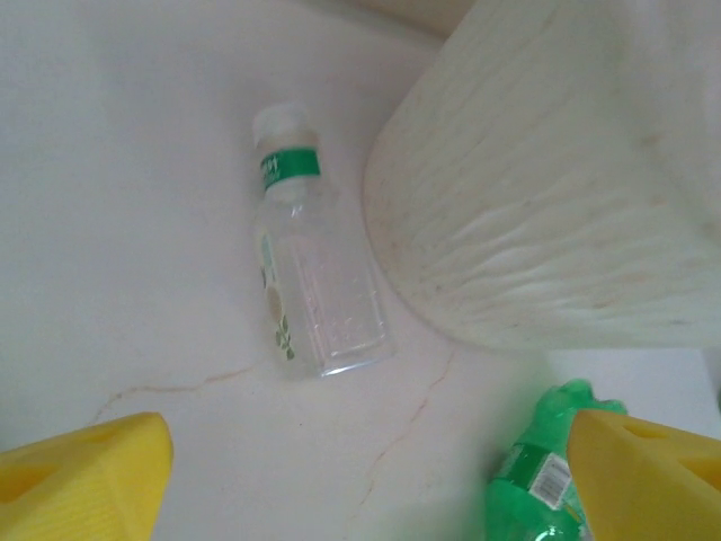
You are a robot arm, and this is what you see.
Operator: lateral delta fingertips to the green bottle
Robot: 10.3 centimetres to the right
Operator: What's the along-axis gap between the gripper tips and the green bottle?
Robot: 11.4 centimetres
